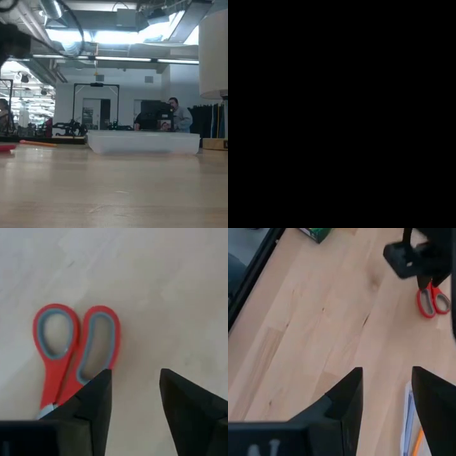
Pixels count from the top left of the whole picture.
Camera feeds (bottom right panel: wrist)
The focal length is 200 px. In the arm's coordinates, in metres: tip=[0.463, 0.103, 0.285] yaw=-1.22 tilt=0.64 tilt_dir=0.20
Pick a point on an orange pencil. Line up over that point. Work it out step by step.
Orange pencil: at (419, 439)
Where the gripper would land: (358, 392)
Error right in the image ≈ 0.118 m
Error up in the image ≈ -0.088 m
Image right, in the arm's axes = (cos(yaw), sin(yaw)) = (cos(-1.22), sin(-1.22)) = (0.344, -0.939)
Image up, in the arm's axes = (-sin(yaw), cos(yaw)) = (0.939, 0.344)
Move = error right · image right + error up · image up = 0.118 · (0.344, -0.939) + (-0.088) · (0.939, 0.344) = (-0.042, -0.141) m
New position = tip + move = (0.463, 0.103) + (-0.042, -0.141) = (0.421, -0.038) m
Length of the move = √((-0.042)² + (-0.141)²) = 0.147 m
Lined up to begin with (within 0.02 m)? 0.147 ≥ 0.02, so no
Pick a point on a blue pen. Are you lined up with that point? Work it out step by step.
Blue pen: at (408, 414)
Where the gripper would land: (358, 392)
Error right in the image ≈ 0.099 m
Error up in the image ≈ -0.041 m
Image right, in the arm's axes = (cos(yaw), sin(yaw)) = (cos(-1.22), sin(-1.22)) = (0.344, -0.939)
Image up, in the arm's axes = (-sin(yaw), cos(yaw)) = (0.939, 0.344)
Move = error right · image right + error up · image up = 0.099 · (0.344, -0.939) + (-0.041) · (0.939, 0.344) = (-0.004, -0.107) m
New position = tip + move = (0.463, 0.103) + (-0.004, -0.107) = (0.459, -0.004) m
Length of the move = √((-0.004)² + (-0.107)²) = 0.107 m
Lined up (within 0.02 m)? 0.107 ≥ 0.02, so no
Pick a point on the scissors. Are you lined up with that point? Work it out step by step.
Scissors: at (431, 301)
Where the gripper would land: (358, 392)
Error right in the image ≈ 0.158 m
Error up in the image ≈ 0.193 m
Image right, in the arm's axes = (cos(yaw), sin(yaw)) = (cos(-1.22), sin(-1.22)) = (0.344, -0.939)
Image up, in the arm's axes = (-sin(yaw), cos(yaw)) = (0.939, 0.344)
Move = error right · image right + error up · image up = 0.158 · (0.344, -0.939) + 0.193 · (0.939, 0.344) = (0.236, -0.082) m
New position = tip + move = (0.463, 0.103) + (0.236, -0.082) = (0.699, 0.021) m
Length of the move = √(0.236² + (-0.082)²) = 0.250 m
Lined up (within 0.02 m)? 0.250 ≥ 0.02, so no
